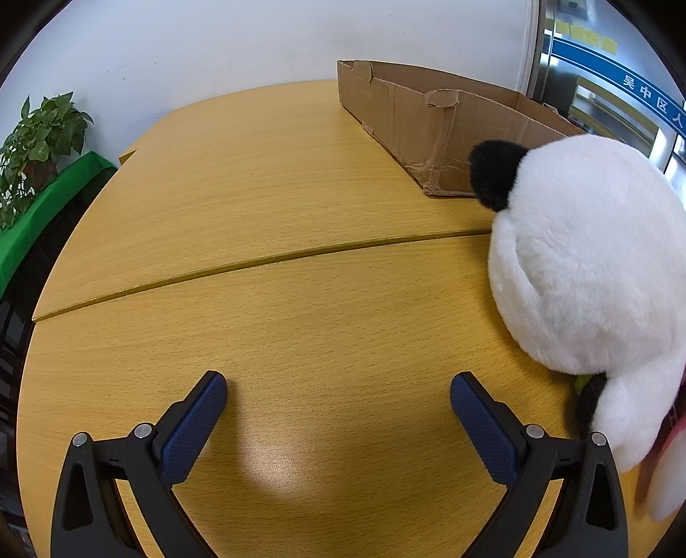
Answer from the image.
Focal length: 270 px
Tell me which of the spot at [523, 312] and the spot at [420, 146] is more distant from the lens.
the spot at [420, 146]
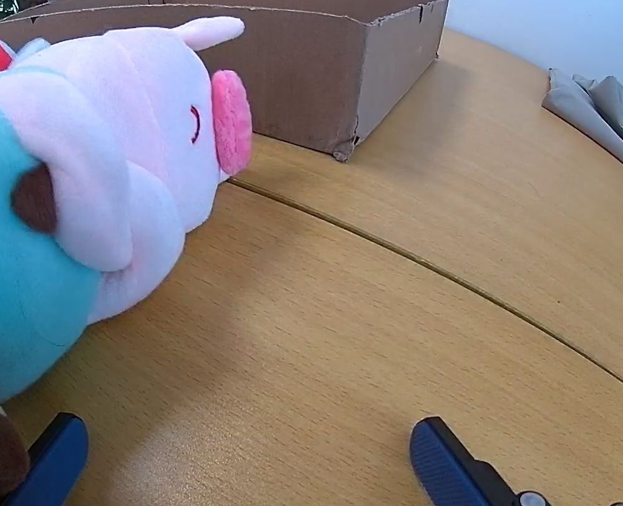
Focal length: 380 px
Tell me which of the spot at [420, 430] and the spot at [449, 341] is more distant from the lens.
the spot at [449, 341]
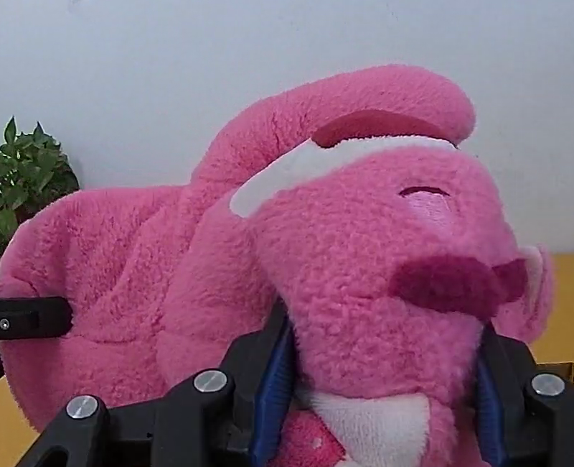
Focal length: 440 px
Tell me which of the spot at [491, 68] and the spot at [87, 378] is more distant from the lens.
the spot at [491, 68]
